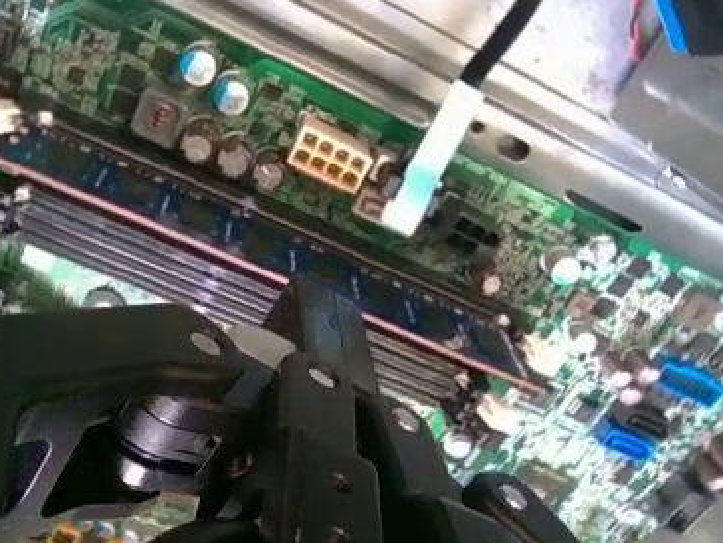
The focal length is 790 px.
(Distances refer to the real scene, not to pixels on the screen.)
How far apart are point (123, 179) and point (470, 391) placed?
11.0 cm

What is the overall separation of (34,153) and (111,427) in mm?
88

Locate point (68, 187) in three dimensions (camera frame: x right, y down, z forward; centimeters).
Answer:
(-6.2, -1.8, 16.3)

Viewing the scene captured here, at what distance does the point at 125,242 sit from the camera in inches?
7.80

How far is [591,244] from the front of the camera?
217 mm

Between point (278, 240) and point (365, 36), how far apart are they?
0.057m

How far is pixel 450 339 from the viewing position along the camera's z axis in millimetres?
188

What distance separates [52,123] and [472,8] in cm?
10.6

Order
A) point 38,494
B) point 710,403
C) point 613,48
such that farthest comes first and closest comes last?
point 710,403 → point 613,48 → point 38,494

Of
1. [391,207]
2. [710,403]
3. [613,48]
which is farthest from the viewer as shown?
[710,403]

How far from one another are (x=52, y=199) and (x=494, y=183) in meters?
0.112

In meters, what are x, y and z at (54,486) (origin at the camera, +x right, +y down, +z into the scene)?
(-0.039, 0.028, 0.096)

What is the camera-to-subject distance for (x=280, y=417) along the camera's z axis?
102mm

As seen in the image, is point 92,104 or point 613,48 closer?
point 92,104

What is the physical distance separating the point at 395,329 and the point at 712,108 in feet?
0.264

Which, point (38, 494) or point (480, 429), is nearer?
point (38, 494)

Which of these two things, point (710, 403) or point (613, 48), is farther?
point (710, 403)

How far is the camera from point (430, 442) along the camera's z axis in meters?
0.121

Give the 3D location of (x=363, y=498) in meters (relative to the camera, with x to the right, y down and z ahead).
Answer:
(0.000, 0.026, 0.089)

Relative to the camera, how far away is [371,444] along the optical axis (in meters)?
0.116

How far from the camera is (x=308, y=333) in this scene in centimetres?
13.8

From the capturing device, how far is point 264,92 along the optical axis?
19.0 centimetres

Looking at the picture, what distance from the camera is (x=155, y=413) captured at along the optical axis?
101mm
